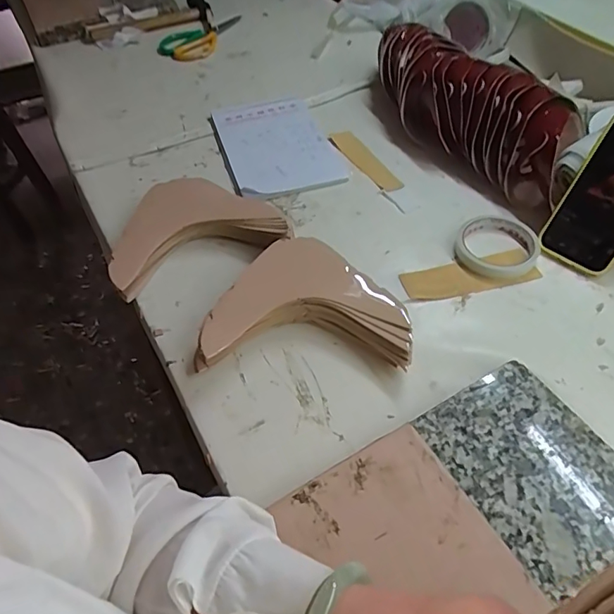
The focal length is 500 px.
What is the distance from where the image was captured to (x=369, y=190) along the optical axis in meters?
0.654

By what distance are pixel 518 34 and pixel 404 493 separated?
2.556ft

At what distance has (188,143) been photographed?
75.3 centimetres

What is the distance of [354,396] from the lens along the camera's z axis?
47.8 cm

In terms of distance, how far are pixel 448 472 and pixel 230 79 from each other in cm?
77.0

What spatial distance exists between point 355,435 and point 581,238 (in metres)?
0.331

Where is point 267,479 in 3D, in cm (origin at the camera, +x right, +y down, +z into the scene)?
(-3.3, 14.3, 41.9)

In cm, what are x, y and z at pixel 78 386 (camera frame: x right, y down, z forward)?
(-61.7, 21.6, 136.2)

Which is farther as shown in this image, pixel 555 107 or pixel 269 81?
pixel 269 81

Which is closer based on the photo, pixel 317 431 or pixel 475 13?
pixel 317 431

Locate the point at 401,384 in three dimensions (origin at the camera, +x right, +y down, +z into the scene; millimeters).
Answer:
(90, 74, 481)

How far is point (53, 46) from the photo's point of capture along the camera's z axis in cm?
103.0

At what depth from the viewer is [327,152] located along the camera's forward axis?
701 mm

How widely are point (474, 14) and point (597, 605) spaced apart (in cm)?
81.8

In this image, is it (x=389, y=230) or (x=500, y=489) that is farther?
(x=389, y=230)

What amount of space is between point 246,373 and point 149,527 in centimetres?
19.9

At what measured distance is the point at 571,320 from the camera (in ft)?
1.699

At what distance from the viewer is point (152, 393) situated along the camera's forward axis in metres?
1.288

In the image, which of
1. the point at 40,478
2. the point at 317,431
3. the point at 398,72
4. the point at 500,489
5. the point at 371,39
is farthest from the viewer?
the point at 371,39

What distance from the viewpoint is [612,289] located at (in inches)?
21.40

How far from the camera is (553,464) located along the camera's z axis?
402 millimetres

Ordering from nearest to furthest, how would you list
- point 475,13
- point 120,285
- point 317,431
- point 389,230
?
point 317,431, point 120,285, point 389,230, point 475,13

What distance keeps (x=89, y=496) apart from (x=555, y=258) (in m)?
0.511
